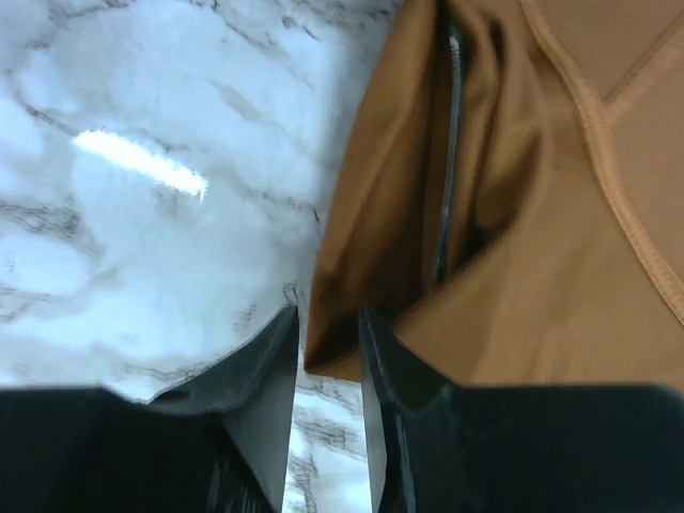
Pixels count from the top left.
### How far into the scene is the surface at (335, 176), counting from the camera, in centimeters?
16.2 centimeters.

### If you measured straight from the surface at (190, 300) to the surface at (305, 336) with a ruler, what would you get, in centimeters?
5.0 centimeters.

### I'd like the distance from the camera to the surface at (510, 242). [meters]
0.163 meters.

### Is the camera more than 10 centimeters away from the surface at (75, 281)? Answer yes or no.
Yes.

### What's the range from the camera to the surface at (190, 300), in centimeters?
17.3 centimeters.

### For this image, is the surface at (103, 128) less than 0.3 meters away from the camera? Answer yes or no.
Yes.

